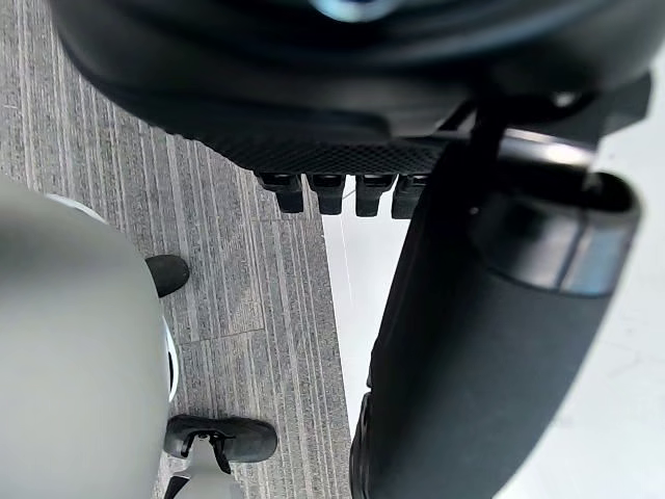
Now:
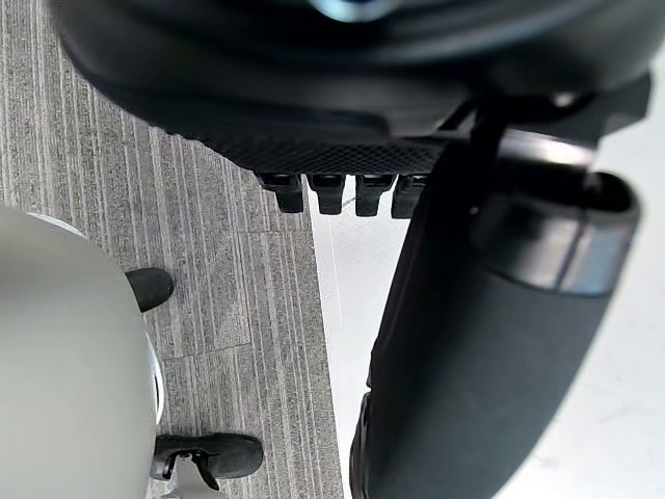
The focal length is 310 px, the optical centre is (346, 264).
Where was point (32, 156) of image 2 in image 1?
[53, 147]
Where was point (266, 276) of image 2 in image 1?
[278, 263]
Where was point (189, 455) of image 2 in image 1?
[207, 436]
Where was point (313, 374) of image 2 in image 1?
[324, 360]
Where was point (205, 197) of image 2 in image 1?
[218, 186]
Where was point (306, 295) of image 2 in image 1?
[316, 283]
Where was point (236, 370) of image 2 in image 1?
[250, 355]
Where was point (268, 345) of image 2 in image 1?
[281, 331]
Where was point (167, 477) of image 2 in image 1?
[185, 455]
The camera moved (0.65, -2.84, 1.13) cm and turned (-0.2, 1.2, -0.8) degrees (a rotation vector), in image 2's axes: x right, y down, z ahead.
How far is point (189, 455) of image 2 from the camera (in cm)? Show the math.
In image 1: (207, 436)
Lens distortion: small
Corrected for the turn = (207, 436) rotated by (0.2, -1.2, 0.8) degrees = (197, 434)
Shift in y = 434 − 455 = -21 px
Pixels from centre = 434 − 264 = 170 px
Depth = (focal length × move down − pixels from centre × move ahead) ÷ shift = (310 × (-2.84) − 170 × 1.13) ÷ (-21) = (-880.4 − 192.1) ÷ (-21) = -1072.5 ÷ (-21) = 51.1 cm
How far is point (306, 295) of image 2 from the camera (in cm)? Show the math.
In image 1: (316, 283)
Lens distortion: small
Corrected for the turn = (316, 283) rotated by (0.2, -1.2, 0.8) degrees = (309, 281)
Shift in y = 281 − 295 = -14 px
Pixels from centre = 281 − 264 = 17 px
Depth = (focal length × move down − pixels from centre × move ahead) ÷ shift = (310 × (-2.84) − 17 × 1.13) ÷ (-14) = (-880.4 − 19.21) ÷ (-14) = -899.61 ÷ (-14) = 64.3 cm
